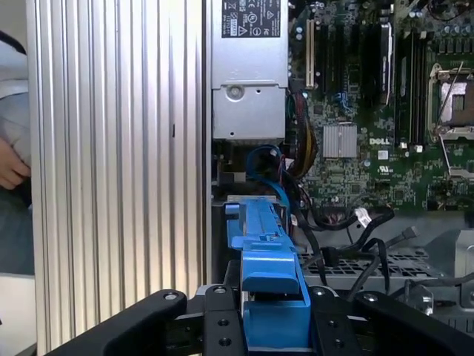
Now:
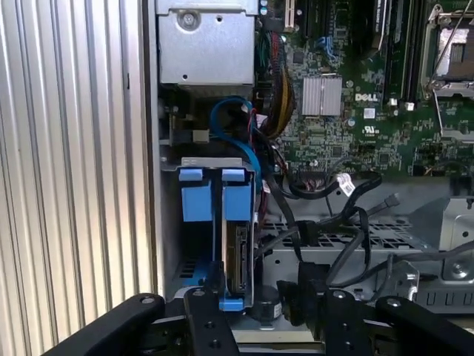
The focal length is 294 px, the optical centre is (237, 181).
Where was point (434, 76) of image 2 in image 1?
[439, 122]
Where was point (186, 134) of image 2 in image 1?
[228, 176]
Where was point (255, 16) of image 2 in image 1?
[285, 88]
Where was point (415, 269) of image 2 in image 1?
[429, 292]
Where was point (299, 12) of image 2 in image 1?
[318, 74]
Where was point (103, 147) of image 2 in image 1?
[151, 186]
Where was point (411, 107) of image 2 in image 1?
[420, 150]
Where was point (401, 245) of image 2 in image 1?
[419, 273]
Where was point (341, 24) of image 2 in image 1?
[354, 81]
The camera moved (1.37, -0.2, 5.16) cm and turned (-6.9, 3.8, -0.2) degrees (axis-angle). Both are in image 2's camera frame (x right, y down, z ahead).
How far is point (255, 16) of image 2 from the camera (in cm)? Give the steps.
Match in image 1: (285, 88)
Lens distortion: small
With the camera's turn undone = (285, 88) rotated by (6.9, -3.8, 0.2) degrees = (267, 48)
Parallax in y = 48 - 16 = 32 px
Pixels from centre = 48 - 181 = -133 px
Depth = (focal length × move down - pixels from centre × move ahead) / parallax = (294 × (-0.2) - (-133) × 5.16) / 32 = (-58.8 - (-686.28)) / 32 = 627.48 / 32 = 19.6 cm
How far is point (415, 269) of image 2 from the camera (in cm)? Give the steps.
Match in image 1: (429, 292)
Lens distortion: small
With the camera's turn undone = (429, 292) rotated by (6.9, -3.8, 0.2) degrees = (396, 250)
Parallax in x = 396 - 415 = -19 px
Pixels from centre = 396 - 237 = 159 px
Depth = (focal length × move right - pixels from centre × move ahead) / parallax = (294 × 1.37 - 159 × 5.16) / (-19) = (402.78 - 820.44) / (-19) = -417.66 / (-19) = 22.0 cm
